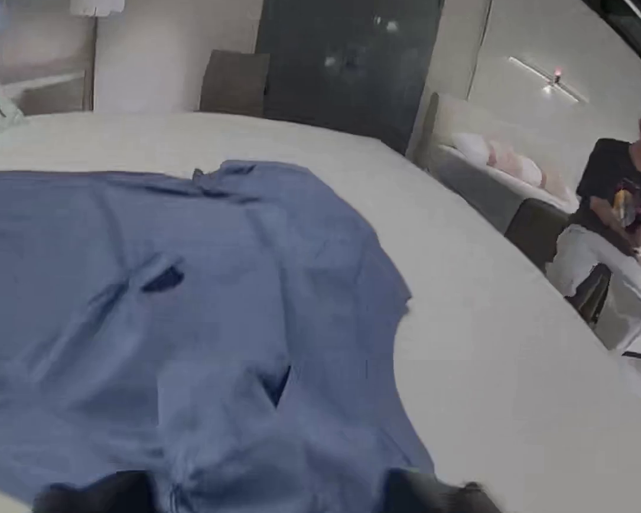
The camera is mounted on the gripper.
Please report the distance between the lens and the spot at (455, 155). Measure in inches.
96.5

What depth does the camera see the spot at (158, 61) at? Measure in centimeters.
226.8

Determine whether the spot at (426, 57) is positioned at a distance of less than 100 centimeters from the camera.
Nope

